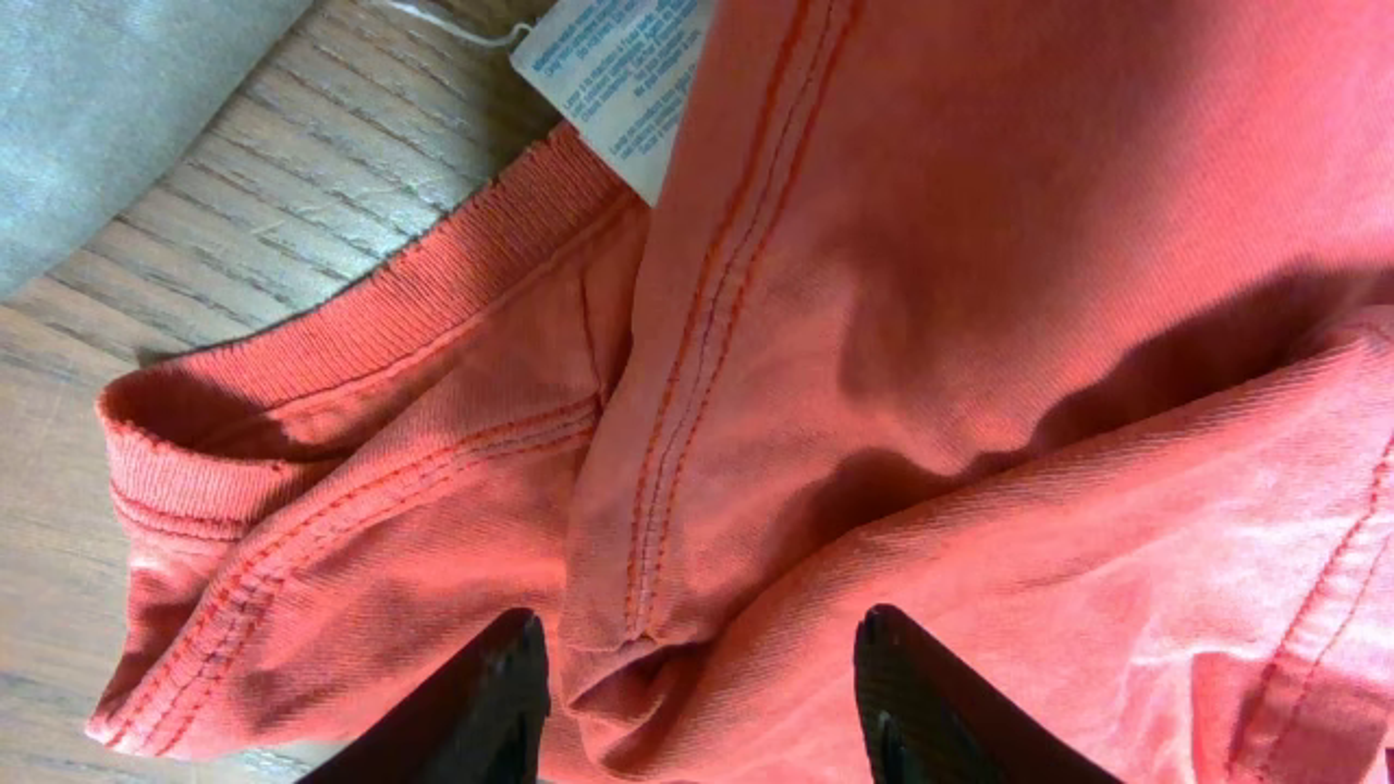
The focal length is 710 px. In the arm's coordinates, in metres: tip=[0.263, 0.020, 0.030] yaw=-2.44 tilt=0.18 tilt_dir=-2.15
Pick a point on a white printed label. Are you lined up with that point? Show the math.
White printed label: at (613, 77)
Where the gripper would land: (668, 517)
Error right in the image ≈ -0.006 m
Error up in the image ≈ 0.070 m
Image right, in the arm's axes = (cos(yaw), sin(yaw)) = (cos(-2.44), sin(-2.44)) = (-0.764, -0.645)
Image up, in the arm's axes = (-sin(yaw), cos(yaw)) = (0.645, -0.764)
Move = error right * image right + error up * image up = -0.006 * (-0.764, -0.645) + 0.070 * (0.645, -0.764) = (0.050, -0.050) m
New position = tip + move = (0.263, 0.020) + (0.050, -0.050) = (0.313, -0.030) m
Length of the move = sqrt(0.050^2 + (-0.050)^2) = 0.071 m
Lined up (within 0.02 m)? 0.071 >= 0.02, so no
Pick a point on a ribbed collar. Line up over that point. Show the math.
Ribbed collar: at (329, 351)
Where the gripper would land: (668, 517)
Error right in the image ≈ -0.054 m
Error up in the image ≈ 0.029 m
Image right, in the arm's axes = (cos(yaw), sin(yaw)) = (cos(-2.44), sin(-2.44)) = (-0.764, -0.645)
Image up, in the arm's axes = (-sin(yaw), cos(yaw)) = (0.645, -0.764)
Move = error right * image right + error up * image up = -0.054 * (-0.764, -0.645) + 0.029 * (0.645, -0.764) = (0.060, 0.013) m
New position = tip + move = (0.263, 0.020) + (0.060, 0.013) = (0.323, 0.033) m
Length of the move = sqrt(0.060^2 + 0.013^2) = 0.061 m
Lined up before the move (within 0.02 m)? 0.061 >= 0.02, so no
